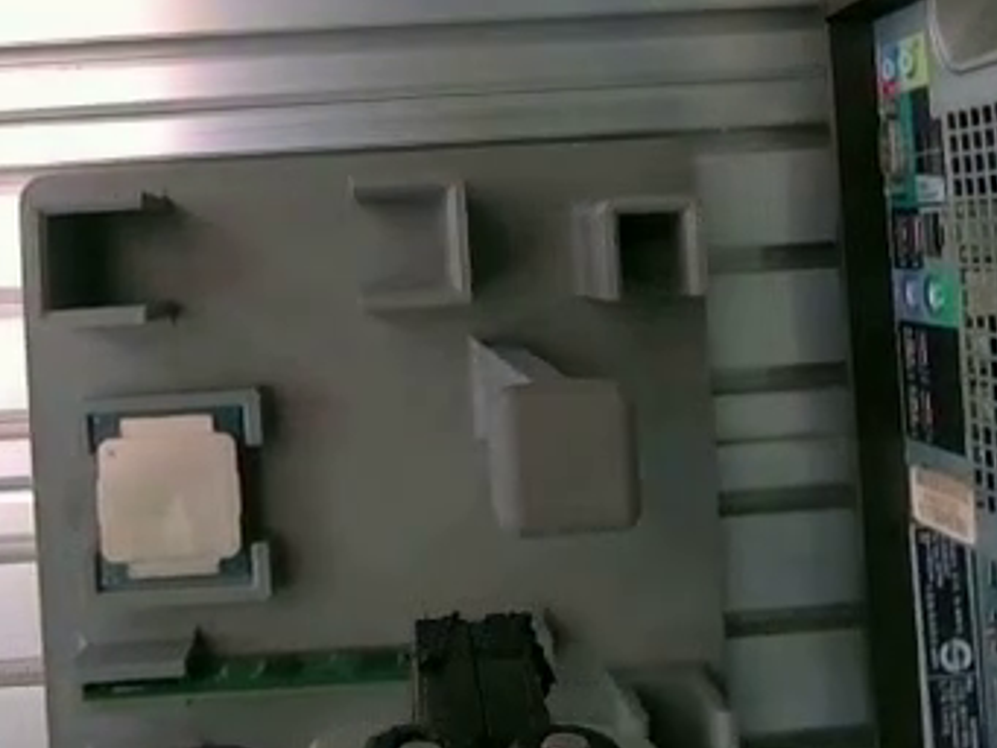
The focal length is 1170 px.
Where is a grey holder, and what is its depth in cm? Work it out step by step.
Location: (562, 448)
Edge pixels: (481, 440), (630, 428)
Apparent size = √((630 - 481)² + (440 - 428)²) = 149 px
Real size ≈ 3.0 cm
Distance from the camera = focal length · real size / apparent size = 1170 · 3.0 / 149 = 23.6 cm
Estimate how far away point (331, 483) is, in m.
0.370
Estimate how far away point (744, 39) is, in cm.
38.5
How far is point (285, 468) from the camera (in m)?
0.370
